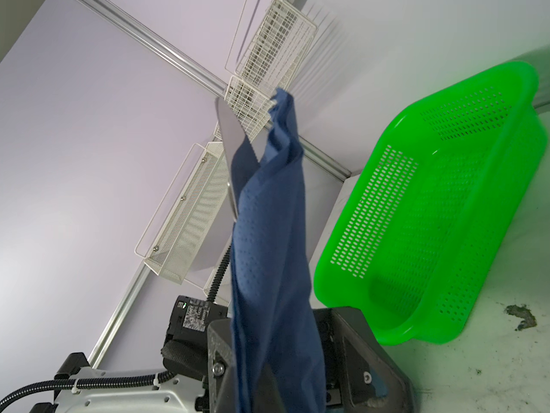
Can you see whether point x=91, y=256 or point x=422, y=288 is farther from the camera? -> point x=91, y=256
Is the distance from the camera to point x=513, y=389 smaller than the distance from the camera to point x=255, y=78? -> yes
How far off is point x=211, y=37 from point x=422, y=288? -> about 64.0 centimetres
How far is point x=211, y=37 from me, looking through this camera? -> about 66.4 centimetres
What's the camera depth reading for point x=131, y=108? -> about 74.4 centimetres
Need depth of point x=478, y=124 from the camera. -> about 48.5 centimetres
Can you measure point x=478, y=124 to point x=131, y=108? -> about 75.5 centimetres
